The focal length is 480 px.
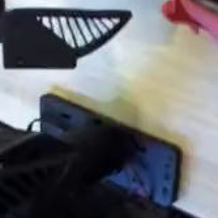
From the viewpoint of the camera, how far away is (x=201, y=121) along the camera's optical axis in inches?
17.65

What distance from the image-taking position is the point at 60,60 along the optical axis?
14.26 inches

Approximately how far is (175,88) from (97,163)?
0.368 feet

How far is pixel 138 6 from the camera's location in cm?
46.1

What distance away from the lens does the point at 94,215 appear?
2006 millimetres

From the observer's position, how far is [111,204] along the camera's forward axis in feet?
6.316

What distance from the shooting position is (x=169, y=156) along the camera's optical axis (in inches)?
18.68

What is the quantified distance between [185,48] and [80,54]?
116 millimetres

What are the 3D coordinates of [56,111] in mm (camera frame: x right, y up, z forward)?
(-59, -3, 574)

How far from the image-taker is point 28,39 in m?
0.358

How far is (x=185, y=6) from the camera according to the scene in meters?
0.316

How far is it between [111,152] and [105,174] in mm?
24

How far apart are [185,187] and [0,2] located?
0.254 m

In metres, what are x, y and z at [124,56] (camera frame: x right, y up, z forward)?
(0.017, 0.053, 0.491)

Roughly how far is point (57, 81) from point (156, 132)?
14.5 cm

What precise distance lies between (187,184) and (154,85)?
107 mm

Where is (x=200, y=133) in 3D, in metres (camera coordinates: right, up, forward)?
(0.088, -0.024, 0.453)

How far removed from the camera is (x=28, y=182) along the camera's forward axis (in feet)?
0.548

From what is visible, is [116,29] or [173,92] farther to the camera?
[173,92]
